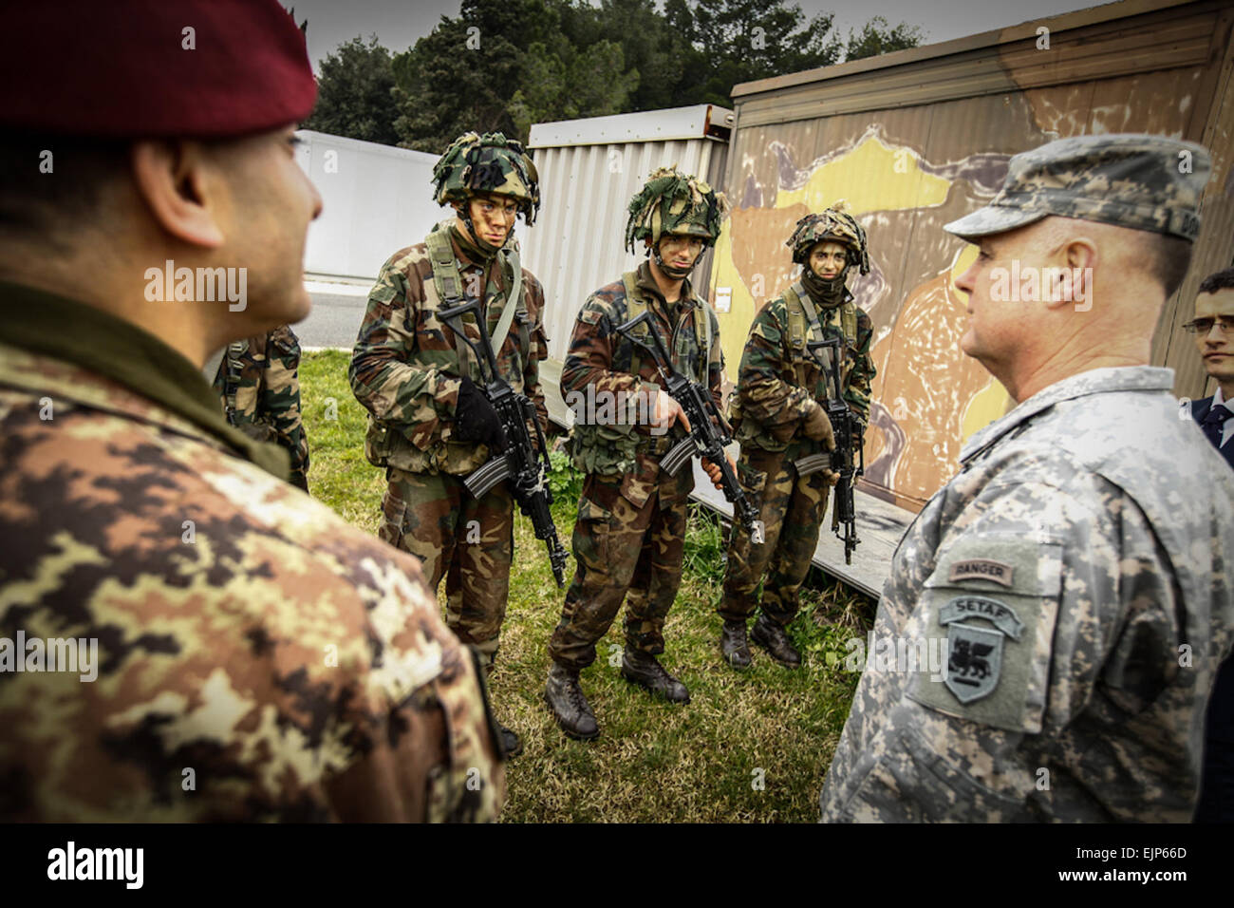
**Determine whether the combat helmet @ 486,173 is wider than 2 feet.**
nope

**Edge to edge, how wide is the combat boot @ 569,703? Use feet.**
about 0.3 feet

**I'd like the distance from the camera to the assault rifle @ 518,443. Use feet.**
about 7.4 feet

